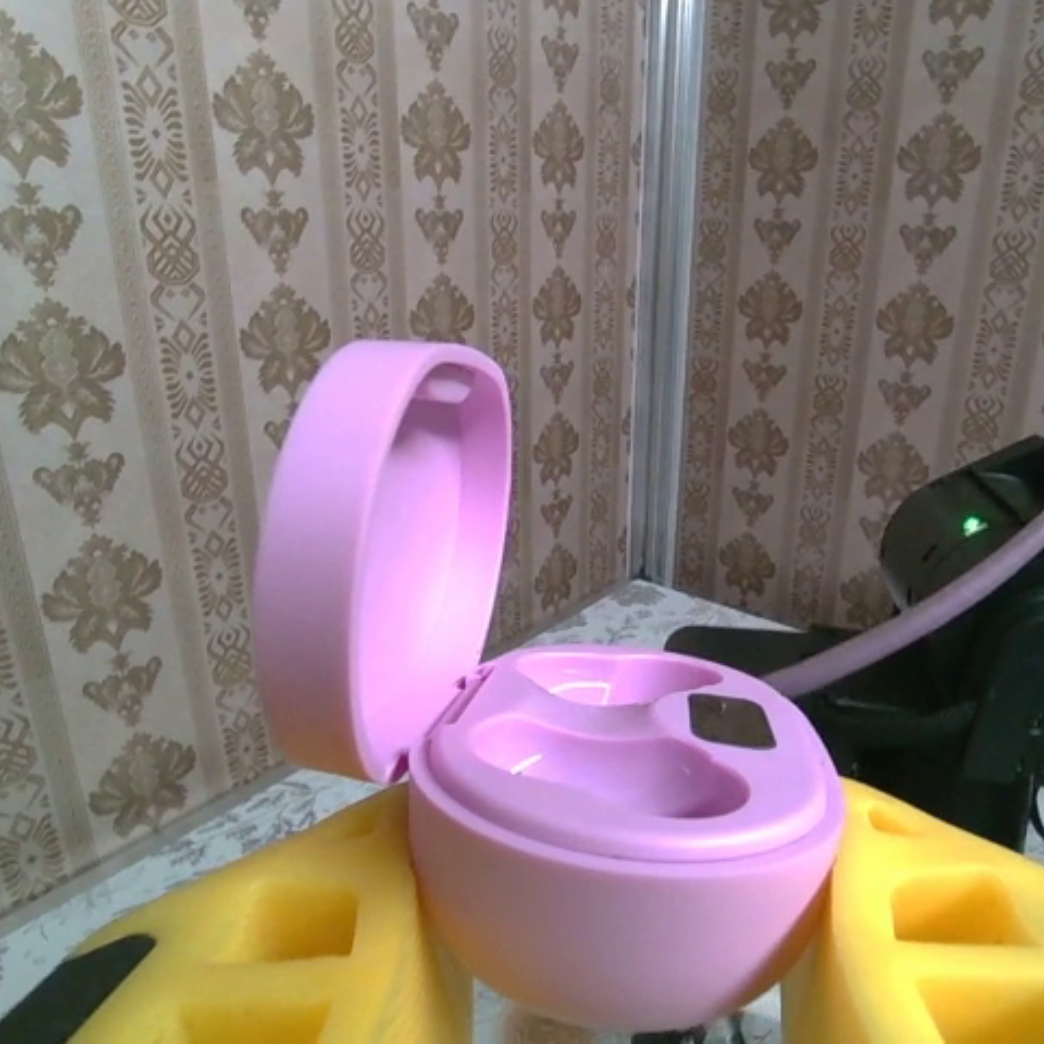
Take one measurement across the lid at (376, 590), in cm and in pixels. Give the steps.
Physical size ~ 3.6 cm
Opposite edges: (356, 775), (404, 345)
Apparent size = sqrt((404 - 356)**2 + (775 - 345)**2) = 433 px
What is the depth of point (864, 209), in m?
0.746
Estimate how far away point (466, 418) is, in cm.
10.3
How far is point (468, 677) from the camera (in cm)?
9.6
